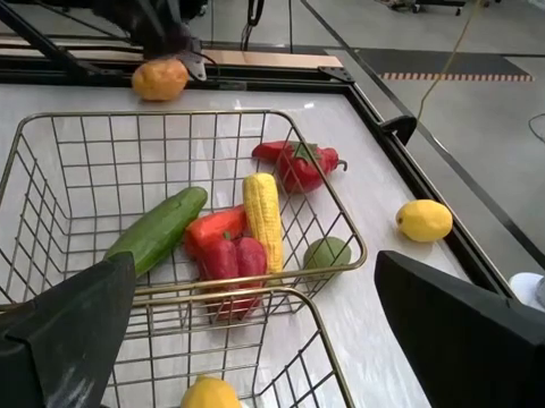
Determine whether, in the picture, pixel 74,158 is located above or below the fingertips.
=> In the picture, pixel 74,158 is above the fingertips.
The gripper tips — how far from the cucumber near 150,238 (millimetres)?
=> Close to 270 mm.
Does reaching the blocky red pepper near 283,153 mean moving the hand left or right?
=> Right, I think.
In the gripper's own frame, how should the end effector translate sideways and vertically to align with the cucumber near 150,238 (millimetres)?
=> It's 82 mm left and 103 mm down in the gripper's frame.
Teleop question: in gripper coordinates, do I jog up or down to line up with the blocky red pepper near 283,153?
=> It's down.
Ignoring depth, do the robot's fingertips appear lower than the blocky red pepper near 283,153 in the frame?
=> Yes.
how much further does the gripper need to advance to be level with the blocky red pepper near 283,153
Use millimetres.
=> 356 mm from the fingertips.
